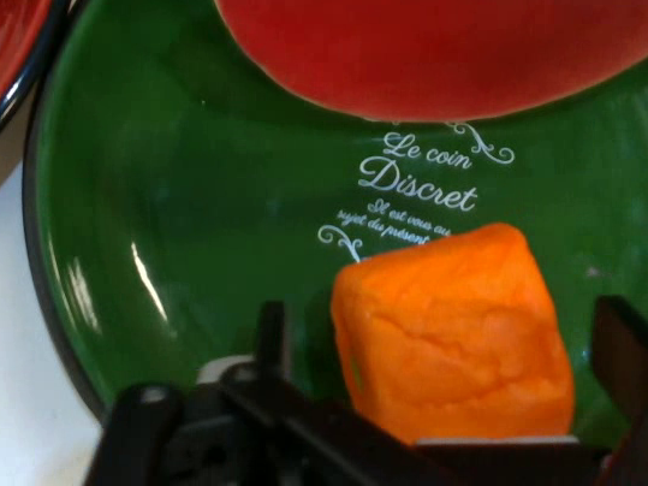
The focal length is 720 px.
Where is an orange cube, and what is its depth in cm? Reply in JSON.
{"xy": [455, 331], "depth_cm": 17.1}
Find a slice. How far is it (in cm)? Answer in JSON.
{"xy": [438, 18], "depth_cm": 19.9}
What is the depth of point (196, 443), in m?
0.119
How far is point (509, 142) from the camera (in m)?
0.241
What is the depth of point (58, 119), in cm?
20.9
